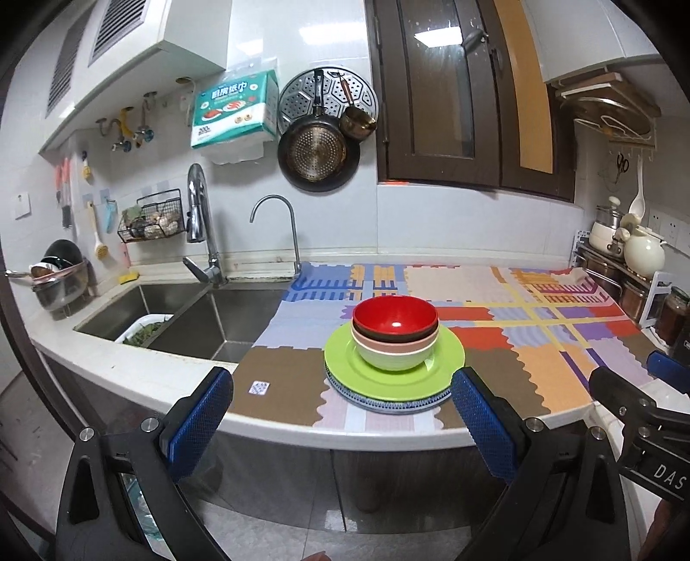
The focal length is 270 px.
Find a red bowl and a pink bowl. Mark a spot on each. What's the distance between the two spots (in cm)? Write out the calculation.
Red bowl: at (382, 318), depth ≈ 39.5 cm
Pink bowl: at (377, 345), depth ≈ 32.3 cm
Difference across the image ≈ 3.2 cm
Depth difference = 39.5 - 32.3 = 7.2 cm
Distance = √(difference across the image² + depth difference²) = √(3.2² + 7.2²) = 7.9 cm
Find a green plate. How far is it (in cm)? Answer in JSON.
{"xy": [427, 378], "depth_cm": 34.1}
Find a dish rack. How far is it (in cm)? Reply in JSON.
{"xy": [161, 219], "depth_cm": 70.0}
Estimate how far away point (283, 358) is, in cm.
42.3
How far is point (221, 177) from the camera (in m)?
0.706
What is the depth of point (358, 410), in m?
0.318
